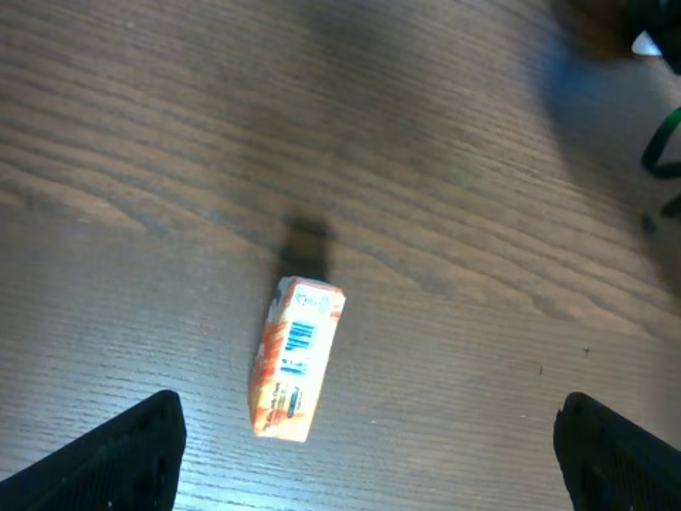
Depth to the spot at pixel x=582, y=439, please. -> 82 mm
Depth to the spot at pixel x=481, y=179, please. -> 297 mm
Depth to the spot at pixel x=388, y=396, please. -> 278 mm
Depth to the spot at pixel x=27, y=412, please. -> 241 mm
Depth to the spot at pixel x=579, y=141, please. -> 313 mm
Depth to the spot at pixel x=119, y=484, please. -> 76 mm
